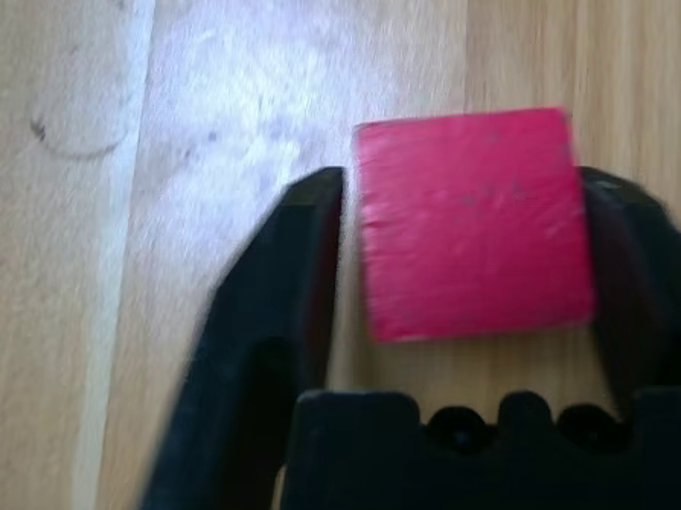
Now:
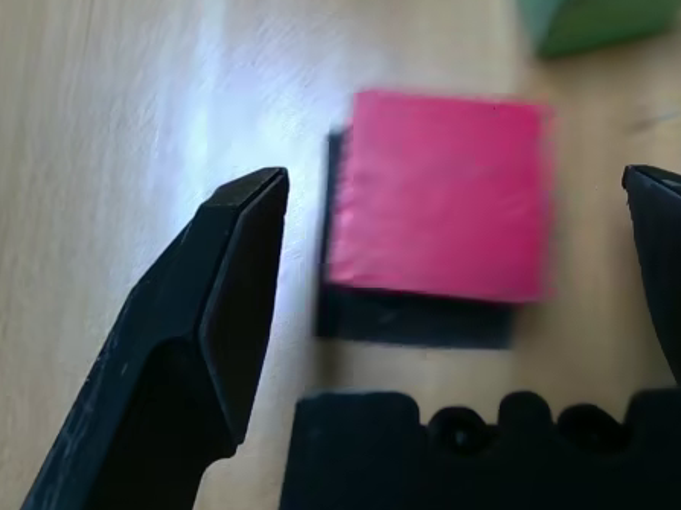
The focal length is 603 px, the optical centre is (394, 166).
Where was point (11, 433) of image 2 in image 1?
[5, 41]
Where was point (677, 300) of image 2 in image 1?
on the gripper
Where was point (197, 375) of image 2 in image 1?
on the gripper
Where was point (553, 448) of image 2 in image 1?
on the gripper
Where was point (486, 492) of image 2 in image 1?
on the gripper
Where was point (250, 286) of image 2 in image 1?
on the gripper
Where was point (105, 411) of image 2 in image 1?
on the gripper
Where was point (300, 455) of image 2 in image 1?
on the gripper
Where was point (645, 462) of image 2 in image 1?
on the gripper
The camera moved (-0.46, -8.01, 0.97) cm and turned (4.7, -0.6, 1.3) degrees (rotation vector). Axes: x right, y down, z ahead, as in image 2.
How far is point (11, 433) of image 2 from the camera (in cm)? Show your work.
Same point in image 1: (5, 41)
Lens distortion: small
With the camera's turn undone = (5, 41) rotated by (-4.7, 0.6, -1.3) degrees = (17, 101)
Parallax in y = 101 − 433 = -332 px
Pixels from centre = 101 − 166 = -65 px
Depth = (focal length × move down − pixels from centre × move ahead) / parallax = (603 × (-8.01) − (-65) × 0.97) / (-332) = (-4830.03 − (-63.05)) / (-332) = -4766.98 / (-332) = 14.4 cm
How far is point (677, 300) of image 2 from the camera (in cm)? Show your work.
Same point in image 1: it moves with the camera, so can't triangulate
Estimated depth ≈ 9.7 cm
